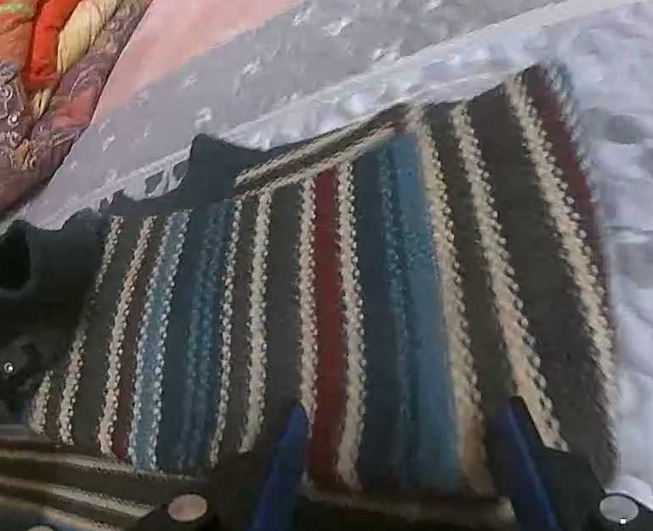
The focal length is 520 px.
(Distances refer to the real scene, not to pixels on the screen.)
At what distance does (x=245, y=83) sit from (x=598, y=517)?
412 millimetres

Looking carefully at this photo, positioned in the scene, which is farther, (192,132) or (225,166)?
(192,132)

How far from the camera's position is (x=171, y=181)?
404 mm

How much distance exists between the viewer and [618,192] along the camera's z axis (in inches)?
7.15

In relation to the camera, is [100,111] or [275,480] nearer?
[275,480]

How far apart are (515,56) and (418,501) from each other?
0.224 meters

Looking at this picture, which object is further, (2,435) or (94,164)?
(94,164)

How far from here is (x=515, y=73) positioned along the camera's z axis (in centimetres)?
23.2

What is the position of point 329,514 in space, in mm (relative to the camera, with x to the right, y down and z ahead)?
(-1, 96, 185)

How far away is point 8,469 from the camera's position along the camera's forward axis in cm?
36.4

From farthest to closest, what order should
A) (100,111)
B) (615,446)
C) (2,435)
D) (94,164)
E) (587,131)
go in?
1. (100,111)
2. (94,164)
3. (2,435)
4. (587,131)
5. (615,446)

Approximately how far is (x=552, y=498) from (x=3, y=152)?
0.676 meters

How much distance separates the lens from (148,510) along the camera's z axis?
0.248 metres

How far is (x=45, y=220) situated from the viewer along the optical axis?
56.1cm

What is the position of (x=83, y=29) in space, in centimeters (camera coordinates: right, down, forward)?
(-39.3, -36.6, 69.1)

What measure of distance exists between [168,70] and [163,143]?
0.150m

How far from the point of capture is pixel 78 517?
28.1 centimetres

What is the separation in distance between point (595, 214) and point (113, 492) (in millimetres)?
295

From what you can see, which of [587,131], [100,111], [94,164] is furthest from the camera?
[100,111]

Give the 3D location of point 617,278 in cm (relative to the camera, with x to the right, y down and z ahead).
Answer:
(10.6, 0.4, 16.8)

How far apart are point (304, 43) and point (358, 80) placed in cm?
9.8

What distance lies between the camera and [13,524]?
0.329 meters

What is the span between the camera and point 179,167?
408mm
